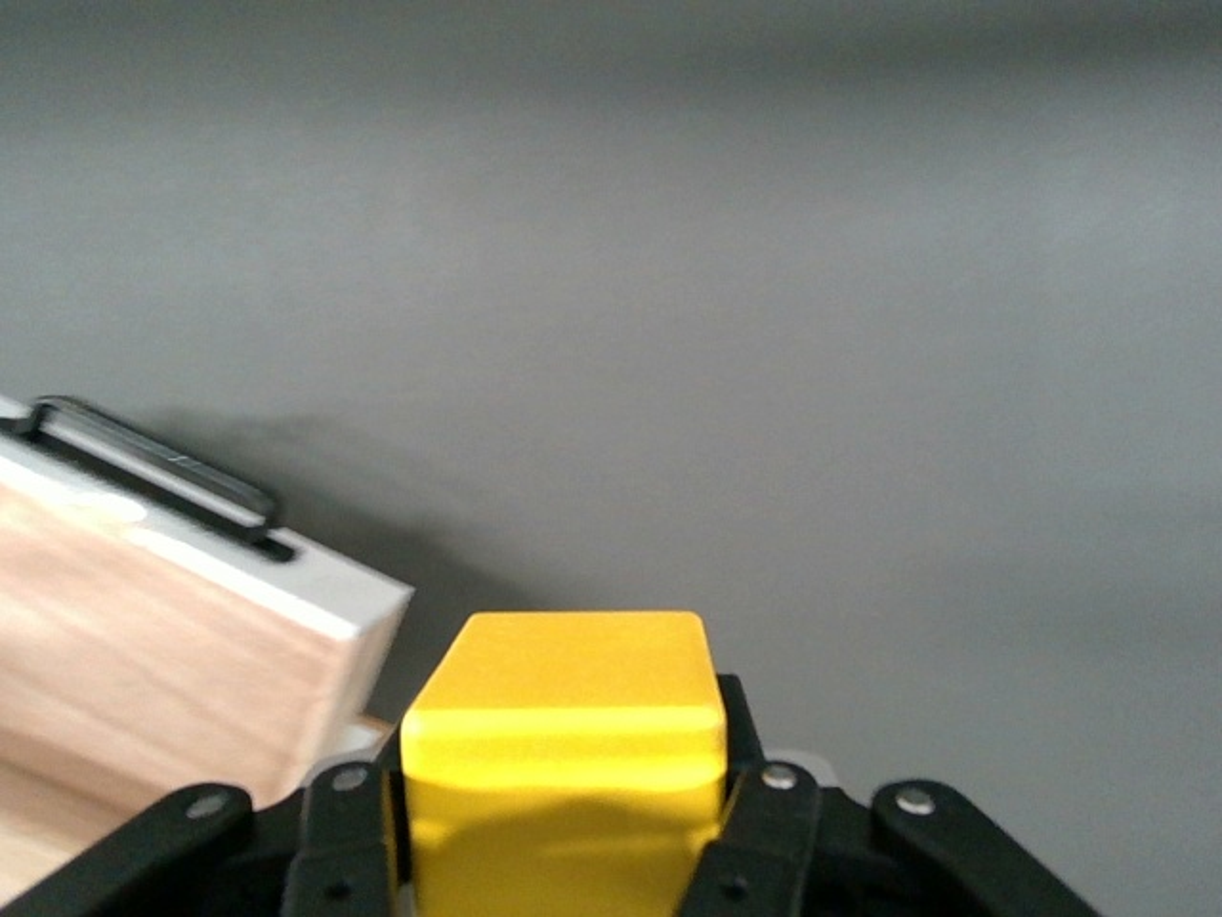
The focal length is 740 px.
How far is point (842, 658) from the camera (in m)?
0.552
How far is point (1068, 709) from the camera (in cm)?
54.3
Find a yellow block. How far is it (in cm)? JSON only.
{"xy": [566, 730], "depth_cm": 11.4}
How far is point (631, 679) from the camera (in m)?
0.127
